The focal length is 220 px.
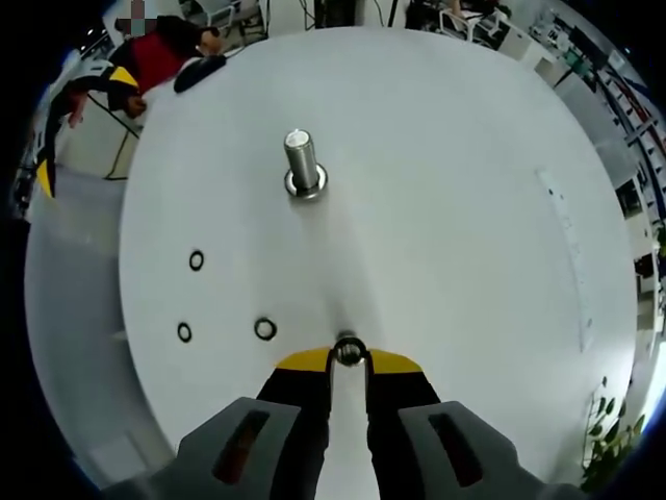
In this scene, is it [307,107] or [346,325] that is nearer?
[346,325]

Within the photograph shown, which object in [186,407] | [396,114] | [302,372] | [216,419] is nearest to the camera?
[216,419]

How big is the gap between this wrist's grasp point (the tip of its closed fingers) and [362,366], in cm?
4.1

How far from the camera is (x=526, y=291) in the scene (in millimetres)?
169

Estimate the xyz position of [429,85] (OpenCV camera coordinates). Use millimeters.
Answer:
(129, -244, 231)

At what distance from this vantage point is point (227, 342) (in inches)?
6.20

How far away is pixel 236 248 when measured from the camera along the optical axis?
17.5 centimetres

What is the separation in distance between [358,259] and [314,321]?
5.9 centimetres

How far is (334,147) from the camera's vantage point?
19.8 centimetres

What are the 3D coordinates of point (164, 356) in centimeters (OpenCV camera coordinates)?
(-17.4, 10.2, 15.0)

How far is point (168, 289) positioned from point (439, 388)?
0.871 ft

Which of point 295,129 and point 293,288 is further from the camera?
point 295,129

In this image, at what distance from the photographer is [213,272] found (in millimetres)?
170

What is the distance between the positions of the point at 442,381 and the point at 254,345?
16.1 cm

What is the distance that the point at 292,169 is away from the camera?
149 millimetres

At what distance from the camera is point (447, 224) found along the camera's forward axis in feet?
0.597

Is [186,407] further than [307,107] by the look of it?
No

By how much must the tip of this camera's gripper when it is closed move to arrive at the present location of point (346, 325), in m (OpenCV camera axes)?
(0.001, -0.008, 0.037)

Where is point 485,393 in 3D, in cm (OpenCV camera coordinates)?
(14.1, 13.4, 14.7)

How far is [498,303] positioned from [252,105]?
0.353 meters

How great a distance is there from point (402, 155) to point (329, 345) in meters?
0.185

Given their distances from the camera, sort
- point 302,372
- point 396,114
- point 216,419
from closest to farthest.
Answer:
point 216,419 < point 302,372 < point 396,114

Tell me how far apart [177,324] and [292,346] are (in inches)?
4.57

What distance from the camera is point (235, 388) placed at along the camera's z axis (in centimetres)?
14.8

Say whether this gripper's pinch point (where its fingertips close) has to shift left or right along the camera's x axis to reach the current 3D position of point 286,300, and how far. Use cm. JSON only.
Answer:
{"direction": "left", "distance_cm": 4.5}

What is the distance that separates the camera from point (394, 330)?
16.2cm

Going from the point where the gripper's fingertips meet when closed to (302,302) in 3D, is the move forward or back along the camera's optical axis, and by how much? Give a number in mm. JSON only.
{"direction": "forward", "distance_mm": 41}
